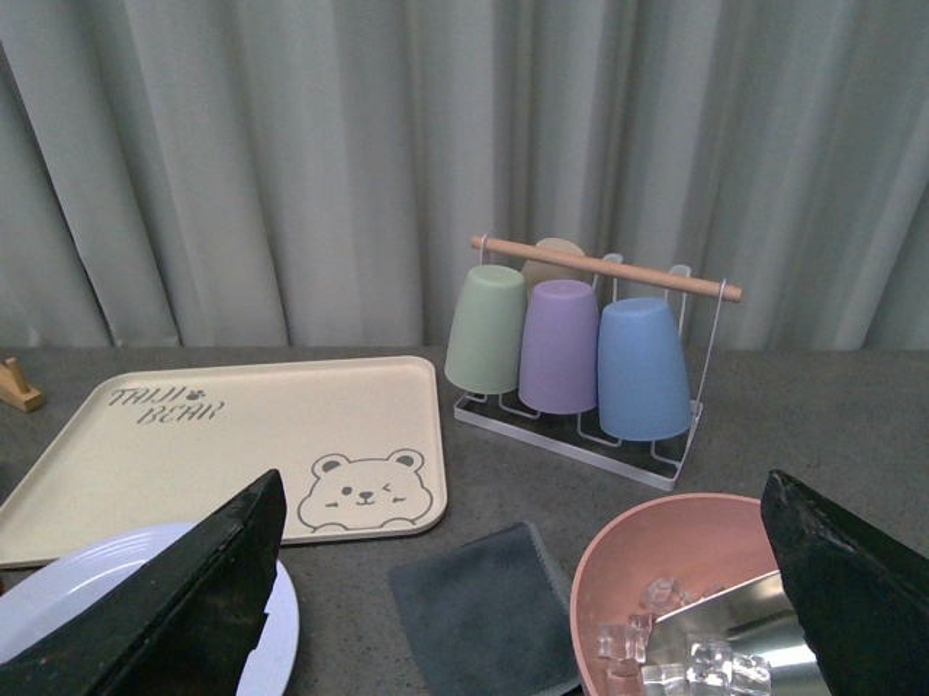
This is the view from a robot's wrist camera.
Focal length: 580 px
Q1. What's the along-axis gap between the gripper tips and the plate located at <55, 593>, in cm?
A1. 18.8 cm forward.

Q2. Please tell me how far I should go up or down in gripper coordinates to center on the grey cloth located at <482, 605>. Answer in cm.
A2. You'd move 28.5 cm down.

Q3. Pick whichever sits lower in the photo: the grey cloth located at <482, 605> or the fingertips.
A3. In the photo, the grey cloth located at <482, 605> appears lower than the fingertips.

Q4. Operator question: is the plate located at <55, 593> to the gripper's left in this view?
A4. Yes.

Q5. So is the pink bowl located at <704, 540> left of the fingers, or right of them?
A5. Should be right.

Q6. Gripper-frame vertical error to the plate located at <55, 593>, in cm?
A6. Move 27.8 cm down.

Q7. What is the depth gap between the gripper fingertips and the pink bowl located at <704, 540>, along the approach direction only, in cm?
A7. Still 19.1 cm.

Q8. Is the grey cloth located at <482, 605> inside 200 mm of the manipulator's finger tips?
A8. No.

